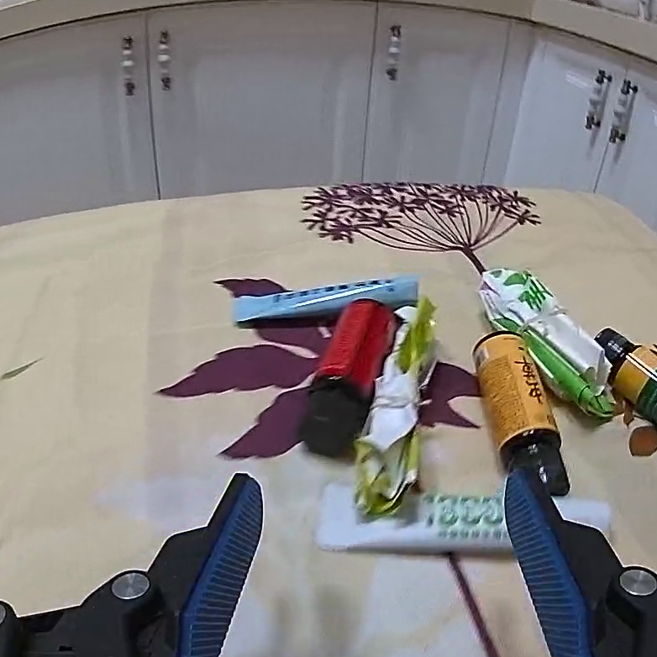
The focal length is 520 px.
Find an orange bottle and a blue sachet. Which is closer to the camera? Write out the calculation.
Orange bottle: pixel (519, 405), depth ≈ 18.1 cm
Blue sachet: pixel (326, 298), depth ≈ 23.6 cm
Comparison: 18.1 < 23.6
Closer to the camera: orange bottle
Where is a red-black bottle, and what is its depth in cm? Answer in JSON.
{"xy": [347, 371], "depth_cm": 18.3}
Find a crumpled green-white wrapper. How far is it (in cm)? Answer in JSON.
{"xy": [532, 321], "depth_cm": 21.7}
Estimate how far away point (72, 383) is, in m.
0.193
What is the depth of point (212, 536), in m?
0.088
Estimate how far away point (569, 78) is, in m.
0.862
